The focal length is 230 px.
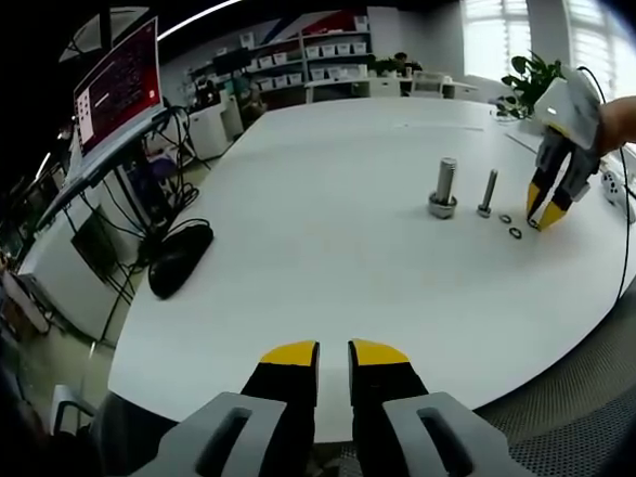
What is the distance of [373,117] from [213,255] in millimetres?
598

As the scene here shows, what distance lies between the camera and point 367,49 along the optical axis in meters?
3.571

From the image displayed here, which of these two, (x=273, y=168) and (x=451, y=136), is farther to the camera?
(x=451, y=136)

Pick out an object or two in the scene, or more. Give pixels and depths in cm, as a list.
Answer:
- black computer mouse (180,258): 23.6 cm

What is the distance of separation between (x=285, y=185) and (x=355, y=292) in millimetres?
224

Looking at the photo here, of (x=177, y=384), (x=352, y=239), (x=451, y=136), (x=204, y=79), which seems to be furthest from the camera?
(x=204, y=79)

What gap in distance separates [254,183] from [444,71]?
4.640m

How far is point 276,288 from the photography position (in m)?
0.209

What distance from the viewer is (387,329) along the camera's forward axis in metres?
0.162

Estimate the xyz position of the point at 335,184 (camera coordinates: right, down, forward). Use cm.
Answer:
(2.5, -7.9, 33.0)

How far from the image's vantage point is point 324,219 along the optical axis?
0.899ft

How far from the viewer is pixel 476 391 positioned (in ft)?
0.344

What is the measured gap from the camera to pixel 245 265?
240 millimetres

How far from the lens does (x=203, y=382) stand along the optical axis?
0.479 ft

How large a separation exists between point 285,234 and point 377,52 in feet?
17.097

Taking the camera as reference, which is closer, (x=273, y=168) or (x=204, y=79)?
(x=273, y=168)

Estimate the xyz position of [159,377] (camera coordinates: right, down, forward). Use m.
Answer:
(-0.152, 0.130, 0.148)

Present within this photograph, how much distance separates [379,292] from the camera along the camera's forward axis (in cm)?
18.8
